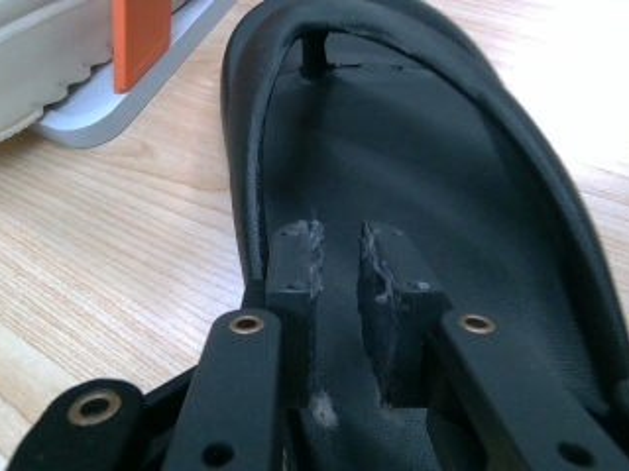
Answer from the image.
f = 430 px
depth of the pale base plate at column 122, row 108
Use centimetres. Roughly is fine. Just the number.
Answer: 20
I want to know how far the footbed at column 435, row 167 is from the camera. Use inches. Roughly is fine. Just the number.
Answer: 7
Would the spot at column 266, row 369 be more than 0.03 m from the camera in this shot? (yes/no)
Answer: yes
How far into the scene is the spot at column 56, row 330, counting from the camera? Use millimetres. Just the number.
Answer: 158
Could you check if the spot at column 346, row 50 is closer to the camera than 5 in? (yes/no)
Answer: no
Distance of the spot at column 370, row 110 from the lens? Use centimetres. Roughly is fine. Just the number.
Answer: 19
